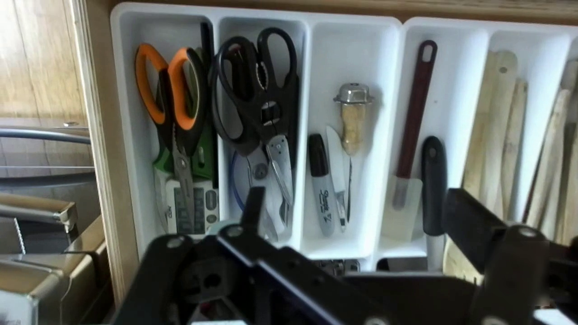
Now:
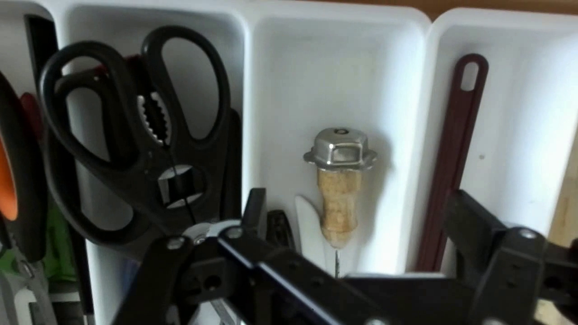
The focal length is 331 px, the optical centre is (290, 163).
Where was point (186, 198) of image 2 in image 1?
[272, 120]
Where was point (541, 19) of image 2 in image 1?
[460, 22]
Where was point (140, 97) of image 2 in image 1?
[256, 64]
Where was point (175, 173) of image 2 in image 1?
[268, 106]
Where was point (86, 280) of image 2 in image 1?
[215, 168]
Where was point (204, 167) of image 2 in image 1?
[281, 103]
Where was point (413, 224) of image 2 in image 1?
[395, 143]
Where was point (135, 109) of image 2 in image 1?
[254, 70]
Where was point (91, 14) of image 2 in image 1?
[229, 21]
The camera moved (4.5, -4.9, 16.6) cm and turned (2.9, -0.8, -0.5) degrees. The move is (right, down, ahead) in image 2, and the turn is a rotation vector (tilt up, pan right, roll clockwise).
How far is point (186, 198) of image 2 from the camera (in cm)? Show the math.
Same point in image 1: (272, 120)
Lens distortion: small
With the camera's turn undone = (272, 120) rotated by (-2.9, 0.8, 0.5) degrees = (277, 137)
Disparity in x = 277 - 186 = 91 px
Pixels from centre = 277 - 290 = -13 px
Depth = (focal length * move right - pixels from centre * move ahead) / disparity = (331 * 4.5 - (-13) * 16.6) / 91 = (1489.5 - (-215.8)) / 91 = 1705.3 / 91 = 18.7 cm
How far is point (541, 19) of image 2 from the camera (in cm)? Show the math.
Same point in image 1: (460, 22)
Lens distortion: small
With the camera's turn undone = (460, 22) rotated by (-2.9, 0.8, 0.5) degrees = (464, 42)
Disparity in x = 464 - 541 = -77 px
Pixels from centre = 464 - 290 = 174 px
Depth = (focal length * move right - pixels from centre * move ahead) / disparity = (331 * 4.5 - 174 * 16.6) / (-77) = (1489.5 - 2888.4) / (-77) = -1398.9 / (-77) = 18.2 cm
